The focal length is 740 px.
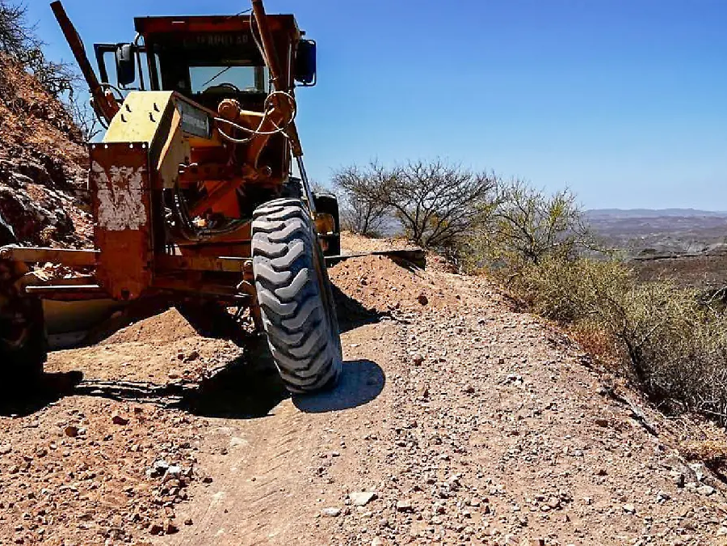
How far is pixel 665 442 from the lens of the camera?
442 cm

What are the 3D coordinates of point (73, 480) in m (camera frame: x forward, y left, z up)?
(3.58, 1.42, -1.01)

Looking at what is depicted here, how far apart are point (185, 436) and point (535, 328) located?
10.4 ft

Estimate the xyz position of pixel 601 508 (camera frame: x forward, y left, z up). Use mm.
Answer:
(3190, -1015, -1004)

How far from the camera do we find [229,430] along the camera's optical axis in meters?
4.45

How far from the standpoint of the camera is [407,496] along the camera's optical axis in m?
3.22

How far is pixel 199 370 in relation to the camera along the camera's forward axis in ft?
18.8

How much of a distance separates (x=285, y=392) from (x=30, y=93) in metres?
8.73

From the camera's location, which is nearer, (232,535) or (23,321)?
(232,535)

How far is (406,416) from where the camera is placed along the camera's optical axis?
416cm

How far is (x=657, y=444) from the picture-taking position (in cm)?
413

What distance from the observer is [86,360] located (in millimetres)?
5970

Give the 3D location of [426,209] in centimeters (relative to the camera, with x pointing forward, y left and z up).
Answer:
(1928, -164, 164)

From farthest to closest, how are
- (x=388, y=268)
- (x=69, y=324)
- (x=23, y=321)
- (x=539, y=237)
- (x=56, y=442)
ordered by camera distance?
(x=539, y=237) > (x=388, y=268) > (x=69, y=324) > (x=23, y=321) > (x=56, y=442)

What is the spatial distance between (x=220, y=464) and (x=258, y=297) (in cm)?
96

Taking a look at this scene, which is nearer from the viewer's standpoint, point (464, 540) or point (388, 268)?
point (464, 540)

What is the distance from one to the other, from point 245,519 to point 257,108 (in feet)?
14.7

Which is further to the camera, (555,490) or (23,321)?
(23,321)

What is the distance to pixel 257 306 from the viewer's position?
4.88m

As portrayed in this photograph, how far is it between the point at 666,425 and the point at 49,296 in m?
4.29

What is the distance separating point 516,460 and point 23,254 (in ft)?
10.9

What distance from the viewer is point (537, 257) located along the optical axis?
13581 mm

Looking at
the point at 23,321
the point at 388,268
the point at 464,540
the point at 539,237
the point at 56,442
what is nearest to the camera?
the point at 464,540
